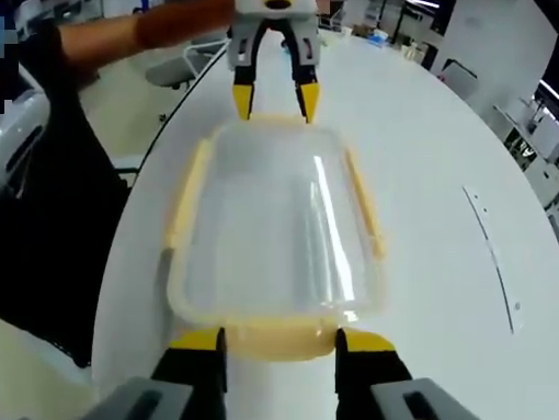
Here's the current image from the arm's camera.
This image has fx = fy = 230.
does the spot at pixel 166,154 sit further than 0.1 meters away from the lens yes
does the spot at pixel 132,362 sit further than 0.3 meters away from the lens no
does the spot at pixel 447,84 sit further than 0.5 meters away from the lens yes
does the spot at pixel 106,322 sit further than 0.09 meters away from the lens yes
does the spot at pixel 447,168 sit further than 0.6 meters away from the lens no
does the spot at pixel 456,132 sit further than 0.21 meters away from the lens yes
